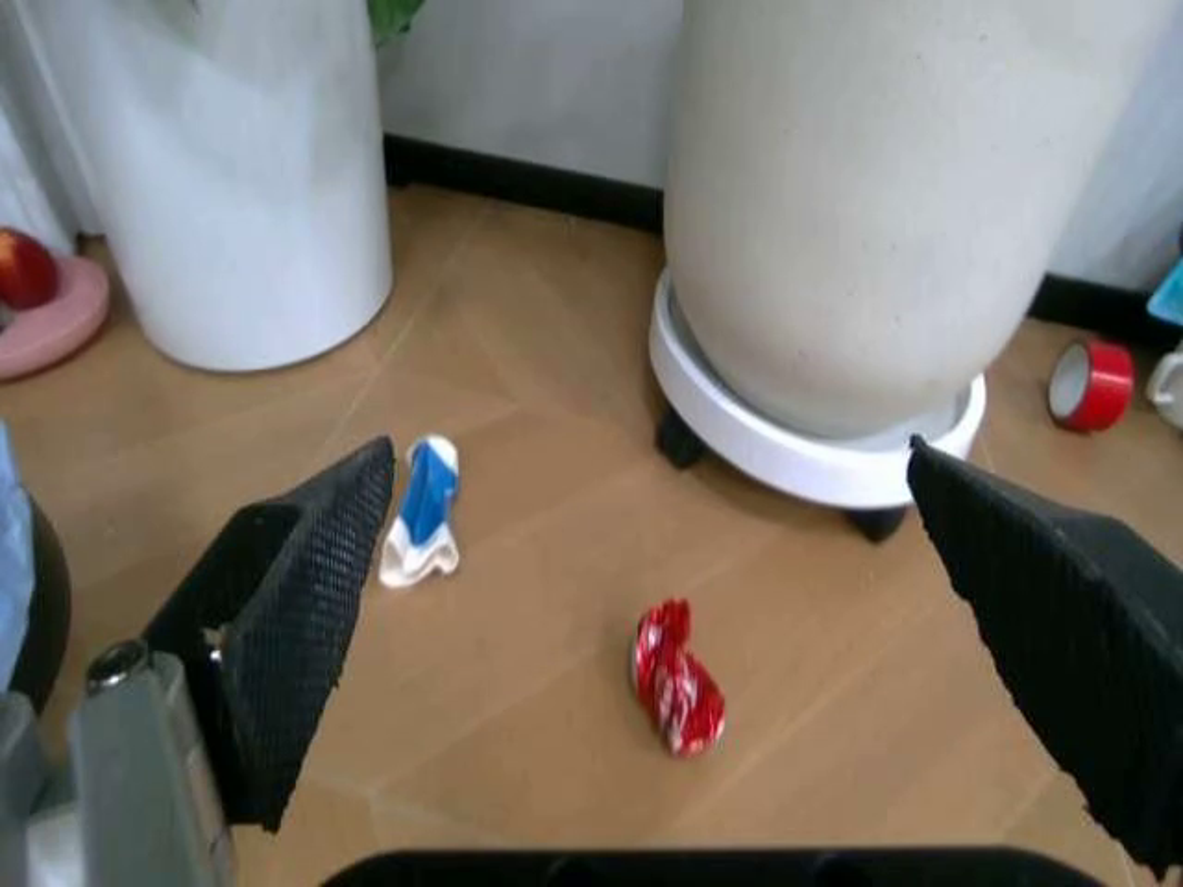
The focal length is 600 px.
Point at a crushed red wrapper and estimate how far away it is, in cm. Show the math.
Position in the image: (679, 693)
Edge pixels: (639, 693), (704, 669)
Size in the image = sqrt((704 - 639)**2 + (693 - 669)**2) = 69 px
Physical size ~ 5.8 cm
Depth = focal length * physical size / size in the image = 600 * 5.8 / 69 = 50.4 cm
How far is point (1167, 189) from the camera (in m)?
0.865
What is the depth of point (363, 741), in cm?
49.5
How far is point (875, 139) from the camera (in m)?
0.443
